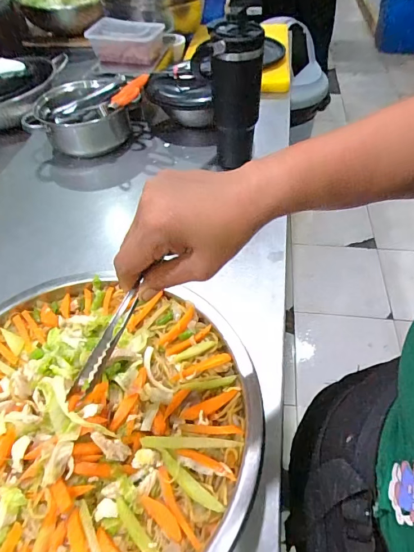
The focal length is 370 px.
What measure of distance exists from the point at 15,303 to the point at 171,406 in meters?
0.257

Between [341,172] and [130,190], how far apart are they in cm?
52.9

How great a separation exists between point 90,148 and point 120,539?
28.13 inches

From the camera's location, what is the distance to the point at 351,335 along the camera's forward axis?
154.6cm

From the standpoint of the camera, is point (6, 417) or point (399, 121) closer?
point (399, 121)

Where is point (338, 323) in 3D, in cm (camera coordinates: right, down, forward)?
(56.6, 20.4, 158.6)

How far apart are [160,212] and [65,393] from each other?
0.202 meters

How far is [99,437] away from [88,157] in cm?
64.6

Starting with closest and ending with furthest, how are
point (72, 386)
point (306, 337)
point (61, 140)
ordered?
point (72, 386) < point (61, 140) < point (306, 337)

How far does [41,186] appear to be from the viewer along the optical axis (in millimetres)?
730

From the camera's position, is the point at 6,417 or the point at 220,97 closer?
the point at 6,417

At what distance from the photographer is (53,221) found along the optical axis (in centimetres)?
72.5

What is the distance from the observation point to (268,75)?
969 mm

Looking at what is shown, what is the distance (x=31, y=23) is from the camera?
1409 millimetres

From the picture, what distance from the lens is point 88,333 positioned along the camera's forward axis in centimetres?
41.9

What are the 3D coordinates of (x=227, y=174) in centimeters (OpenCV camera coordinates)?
(1.5, -7.5, 27.2)

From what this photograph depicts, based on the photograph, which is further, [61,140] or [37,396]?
[61,140]

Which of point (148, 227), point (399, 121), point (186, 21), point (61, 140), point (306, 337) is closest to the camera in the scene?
point (148, 227)

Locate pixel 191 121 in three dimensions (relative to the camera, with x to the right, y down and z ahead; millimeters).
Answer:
(-35, -351, 841)

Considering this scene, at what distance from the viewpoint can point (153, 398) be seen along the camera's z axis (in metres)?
0.373

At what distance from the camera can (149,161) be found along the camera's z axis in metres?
0.800

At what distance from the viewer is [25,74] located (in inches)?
41.48

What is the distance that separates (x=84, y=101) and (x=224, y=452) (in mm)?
797
